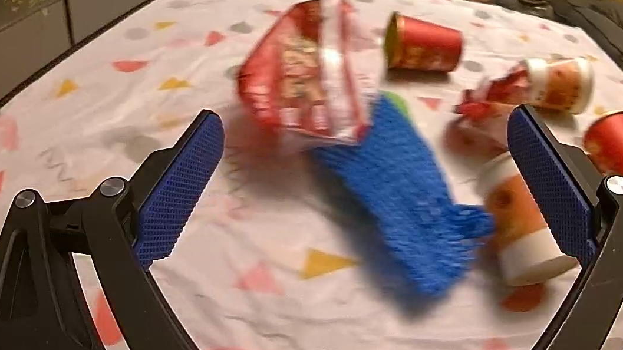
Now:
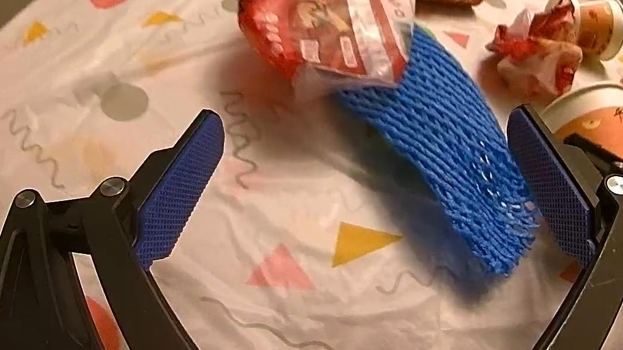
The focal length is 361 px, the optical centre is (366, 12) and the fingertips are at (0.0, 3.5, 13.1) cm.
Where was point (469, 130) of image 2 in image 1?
[417, 180]
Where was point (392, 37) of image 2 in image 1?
[357, 106]
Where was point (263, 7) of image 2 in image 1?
[255, 80]
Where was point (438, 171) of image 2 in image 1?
[387, 212]
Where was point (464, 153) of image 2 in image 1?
[411, 198]
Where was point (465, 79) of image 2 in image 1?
[420, 139]
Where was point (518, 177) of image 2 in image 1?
[459, 218]
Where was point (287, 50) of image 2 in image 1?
[273, 115]
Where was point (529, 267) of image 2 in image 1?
[465, 292]
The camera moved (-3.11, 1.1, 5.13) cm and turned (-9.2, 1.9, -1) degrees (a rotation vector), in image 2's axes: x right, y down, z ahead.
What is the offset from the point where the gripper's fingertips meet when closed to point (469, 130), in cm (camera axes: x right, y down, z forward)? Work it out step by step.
In image 1: (417, 180)
Lens distortion: noticeable, but triangulation still works here
With the camera's turn undone = (417, 180) rotated by (9.2, -1.9, 1) degrees = (400, 114)
Parallax in x = 400 - 469 = -69 px
Pixels from centre = 400 - 366 = 34 px
Depth = (focal length · move right - pixels from centre · move ahead) / parallax = (361 · (-3.11) - 34 · 5.13) / (-69) = (-1122.71 - 174.42) / (-69) = -1297.13 / (-69) = 18.8 cm
Right of the camera ≈ 5.7 cm
Down from the camera ≈ 6.5 cm
Offset = (right, down, depth) - fingertips = (5.7, 6.5, 18.8) - (0.0, 3.5, 13.1) = (5.7, 3.0, 5.7) cm
Between the fingers? no
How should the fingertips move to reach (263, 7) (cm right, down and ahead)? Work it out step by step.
In image 1: (255, 80)
Lens distortion: too large to triangulate
Depth by eye ≈ 20.4 cm
Right of the camera ≈ -6.0 cm
Down from the camera ≈ -0.3 cm
Offset = (right, down, depth) - fingertips = (-6.0, -0.3, 20.4) - (0.0, 3.5, 13.1) = (-6.0, -3.8, 7.3) cm
Between the fingers? no
